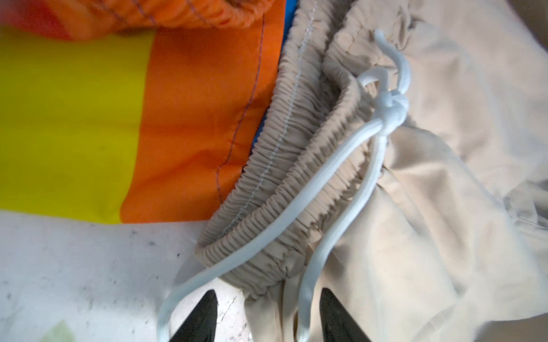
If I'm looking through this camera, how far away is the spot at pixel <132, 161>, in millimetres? 74
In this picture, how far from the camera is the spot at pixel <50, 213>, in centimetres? 7.2
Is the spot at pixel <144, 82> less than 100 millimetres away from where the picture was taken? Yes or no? yes
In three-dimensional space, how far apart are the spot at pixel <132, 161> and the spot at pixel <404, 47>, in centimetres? 17.2
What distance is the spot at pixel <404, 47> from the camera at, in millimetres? 128
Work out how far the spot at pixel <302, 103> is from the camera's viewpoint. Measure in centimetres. 9.0
